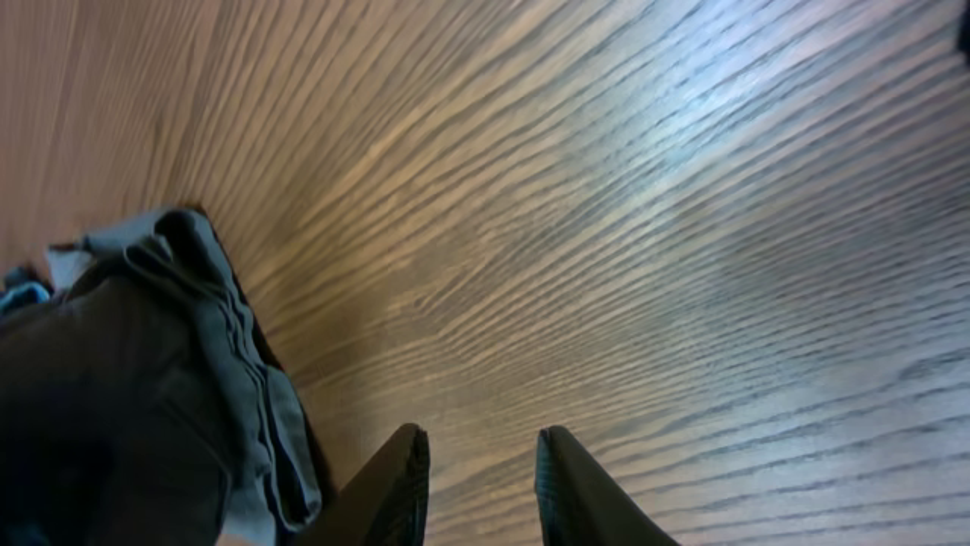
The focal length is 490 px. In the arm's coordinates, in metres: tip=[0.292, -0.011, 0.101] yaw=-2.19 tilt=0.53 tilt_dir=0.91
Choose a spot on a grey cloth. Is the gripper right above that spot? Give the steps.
Grey cloth: pixel (159, 249)
Spot straight below the gripper: (634, 262)
Gap right in the image ≈ -0.312 m
Gap up in the image ≈ -0.050 m (measured parallel to the ground, though from here the point appears above the landing spot)
Image right, in the arm's axes = (cos(yaw), sin(yaw)) = (cos(-2.19), sin(-2.19)) = (-0.580, -0.814)
Image up, in the arm's axes = (-sin(yaw), cos(yaw)) = (0.814, -0.580)
Move = gap right × image right + gap up × image up = -0.312 × (-0.580, -0.814) + (-0.050) × (0.814, -0.580) = (0.140, 0.283) m
New position = tip + move = (0.292, -0.011) + (0.140, 0.283) = (0.432, 0.272) m
Distance to move = √(0.140² + 0.283²) = 0.316 m
Lined up (within 0.02 m)? 0.316 ≥ 0.02, so no
